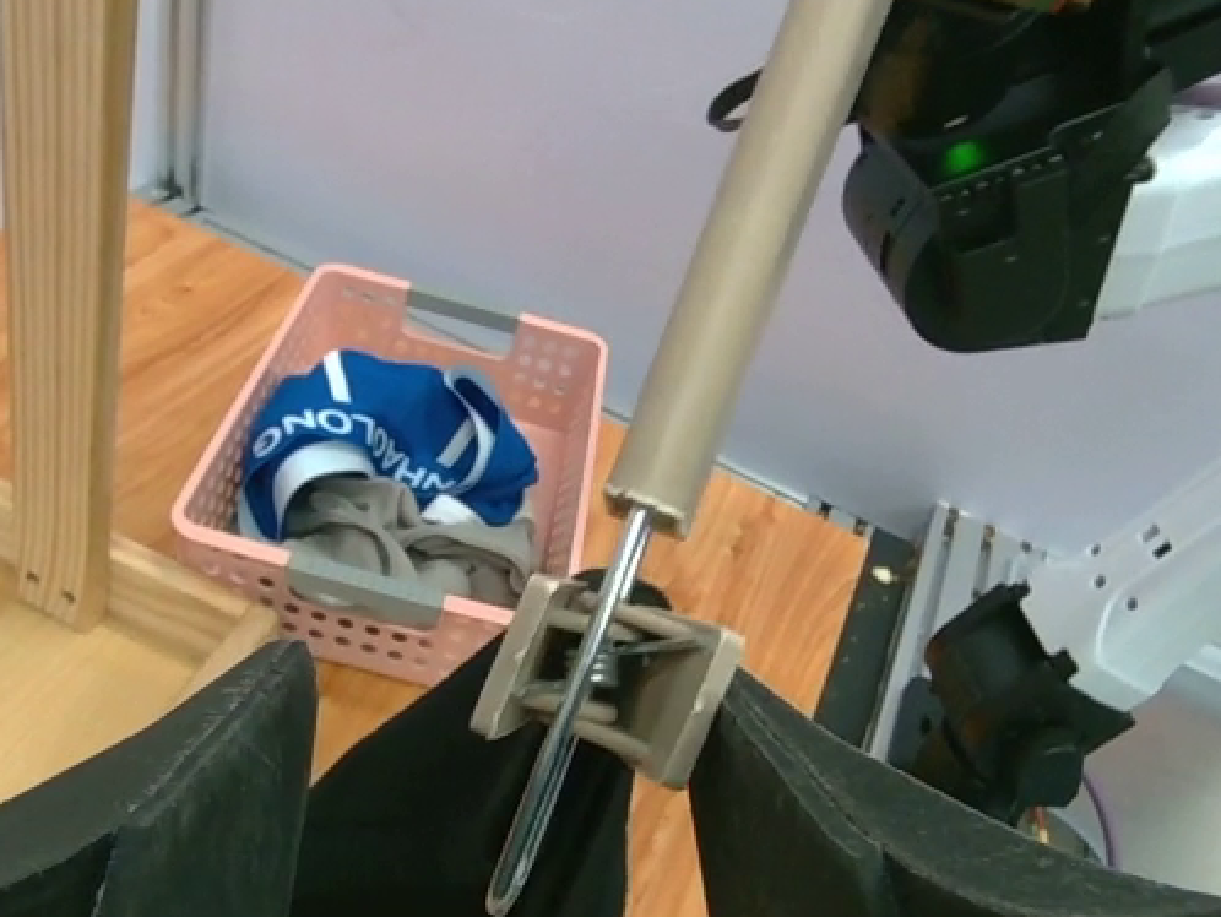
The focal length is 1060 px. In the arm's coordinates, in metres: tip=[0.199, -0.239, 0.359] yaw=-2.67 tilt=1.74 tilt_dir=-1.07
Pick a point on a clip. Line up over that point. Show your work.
Clip: at (606, 677)
Where the gripper would land: below the image
Offset right in the image ≈ 0.013 m
Offset up in the image ≈ -0.012 m (measured parallel to the ground, though from here the point appears above the landing spot)
Image right, in the arm's axes = (cos(yaw), sin(yaw)) = (cos(-2.67), sin(-2.67)) = (-0.891, -0.454)
Image up, in the arm's axes = (-sin(yaw), cos(yaw)) = (0.454, -0.891)
Move = offset right × image right + offset up × image up = 0.013 × (-0.891, -0.454) + (-0.012) × (0.454, -0.891) = (-0.017, 0.005) m
Goal = tip + move = (0.199, -0.239) + (-0.017, 0.005) = (0.182, -0.234) m
Length of the move = √((-0.017)² + 0.005²) = 0.018 m
Lined up already (within 0.02 m)? 0.018 < 0.02, so yes
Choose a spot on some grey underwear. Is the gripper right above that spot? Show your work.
Grey underwear: at (354, 521)
Where the gripper would land: below the image
Offset right in the image ≈ -0.034 m
Offset up in the image ≈ 0.352 m
Image right, in the arm's axes = (cos(yaw), sin(yaw)) = (cos(-2.67), sin(-2.67)) = (-0.891, -0.454)
Image up, in the arm's axes = (-sin(yaw), cos(yaw)) = (0.454, -0.891)
Move = offset right × image right + offset up × image up = -0.034 × (-0.891, -0.454) + 0.352 × (0.454, -0.891) = (0.190, -0.298) m
Goal = tip + move = (0.199, -0.239) + (0.190, -0.298) = (0.389, -0.537) m
Length of the move = √(0.190² + (-0.298)²) = 0.353 m
Lined up (within 0.02 m)? 0.353 ≥ 0.02, so no
